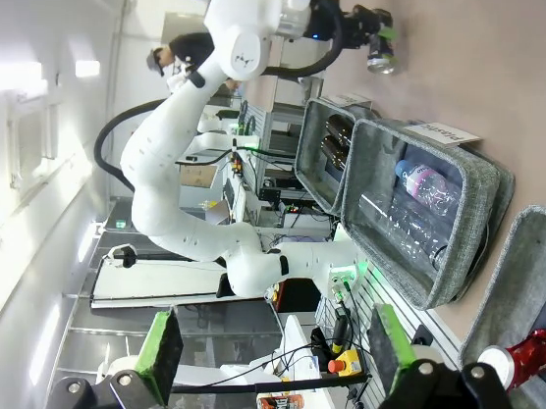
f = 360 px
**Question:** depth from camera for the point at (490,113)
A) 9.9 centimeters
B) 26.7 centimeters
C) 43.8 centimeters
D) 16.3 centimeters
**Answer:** C) 43.8 centimeters

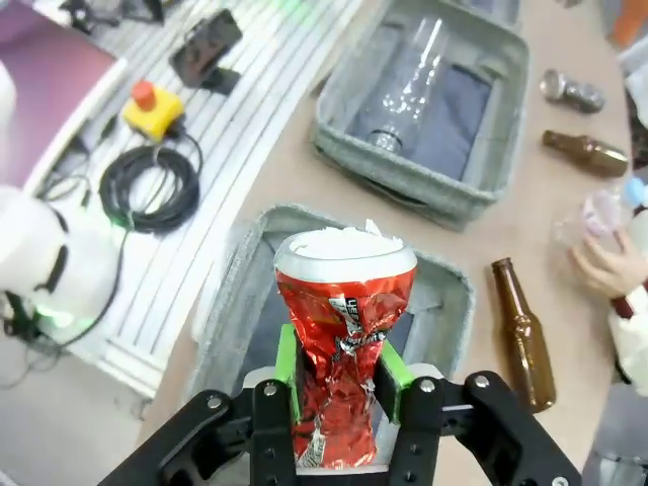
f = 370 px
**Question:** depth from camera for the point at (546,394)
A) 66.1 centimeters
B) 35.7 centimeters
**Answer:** B) 35.7 centimeters

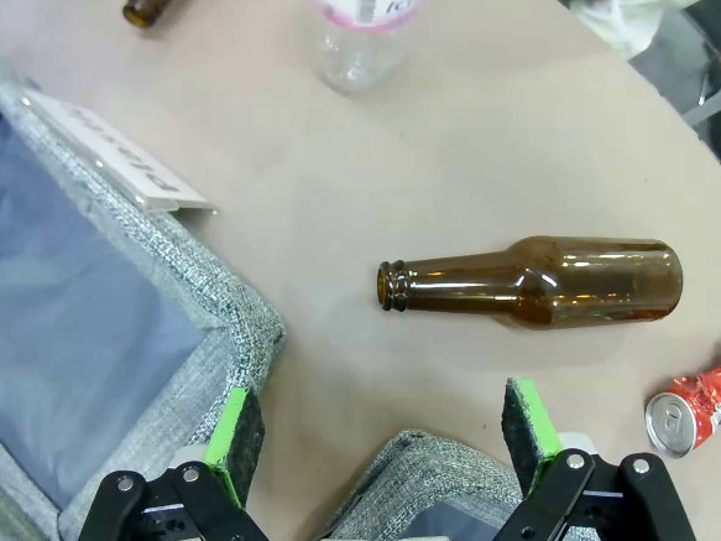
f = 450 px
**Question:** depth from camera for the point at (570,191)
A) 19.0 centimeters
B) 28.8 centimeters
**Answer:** B) 28.8 centimeters

